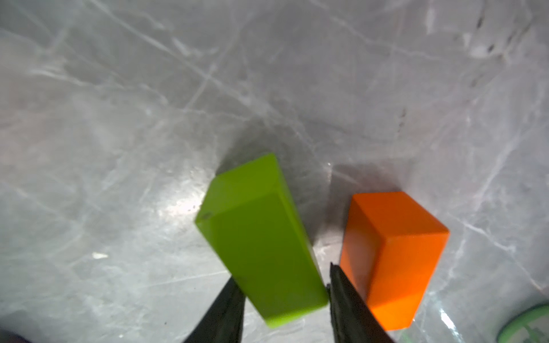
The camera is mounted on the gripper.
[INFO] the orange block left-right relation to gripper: right
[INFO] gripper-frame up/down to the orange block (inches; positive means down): -1
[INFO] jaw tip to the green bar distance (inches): 2
